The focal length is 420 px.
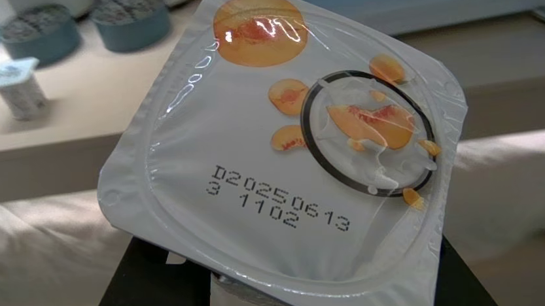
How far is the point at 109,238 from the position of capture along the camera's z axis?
826 millimetres

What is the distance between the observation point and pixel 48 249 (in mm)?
841

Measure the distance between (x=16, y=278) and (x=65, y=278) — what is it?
111 millimetres

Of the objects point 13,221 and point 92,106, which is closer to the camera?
point 92,106

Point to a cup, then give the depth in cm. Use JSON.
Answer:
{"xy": [16, 91], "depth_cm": 52.3}

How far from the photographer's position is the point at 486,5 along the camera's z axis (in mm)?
581

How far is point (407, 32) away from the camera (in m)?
0.584

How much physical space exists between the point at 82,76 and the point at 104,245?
374 millimetres

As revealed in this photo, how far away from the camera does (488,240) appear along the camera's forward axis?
90.1 centimetres

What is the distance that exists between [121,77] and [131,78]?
0.058 ft

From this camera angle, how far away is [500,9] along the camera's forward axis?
0.587 m

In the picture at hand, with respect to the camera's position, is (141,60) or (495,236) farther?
(495,236)

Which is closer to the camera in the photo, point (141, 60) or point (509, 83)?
point (509, 83)

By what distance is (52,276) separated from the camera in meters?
0.863

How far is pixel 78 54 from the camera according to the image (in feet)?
2.201

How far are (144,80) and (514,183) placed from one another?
68.8 centimetres

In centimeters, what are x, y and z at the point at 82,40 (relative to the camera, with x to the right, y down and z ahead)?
(-32.4, -19.2, 70.3)

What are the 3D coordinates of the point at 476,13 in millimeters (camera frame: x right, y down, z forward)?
(269, -185, 585)
